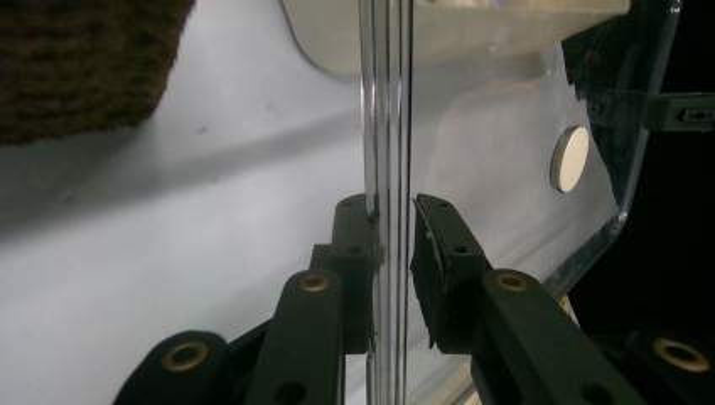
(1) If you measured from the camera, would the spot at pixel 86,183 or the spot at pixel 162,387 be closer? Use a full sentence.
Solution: Comparing the spot at pixel 86,183 with the spot at pixel 162,387, the nearer to the camera is the spot at pixel 162,387.
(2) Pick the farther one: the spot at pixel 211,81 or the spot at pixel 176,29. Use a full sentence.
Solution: Of the spot at pixel 211,81 and the spot at pixel 176,29, the one farther from the camera is the spot at pixel 211,81.
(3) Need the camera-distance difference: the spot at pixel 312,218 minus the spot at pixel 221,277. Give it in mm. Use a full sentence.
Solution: Relative to the spot at pixel 221,277, the spot at pixel 312,218 is further back by 29 millimetres.
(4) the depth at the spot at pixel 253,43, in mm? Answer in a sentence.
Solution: The distance between the camera and the spot at pixel 253,43 comes out to 180 millimetres.
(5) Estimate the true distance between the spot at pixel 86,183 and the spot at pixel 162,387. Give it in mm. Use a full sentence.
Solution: Measured point to point, the spot at pixel 86,183 and the spot at pixel 162,387 are 114 millimetres apart.
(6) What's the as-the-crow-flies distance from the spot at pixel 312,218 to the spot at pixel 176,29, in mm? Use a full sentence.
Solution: Measured point to point, the spot at pixel 312,218 and the spot at pixel 176,29 are 110 millimetres apart.
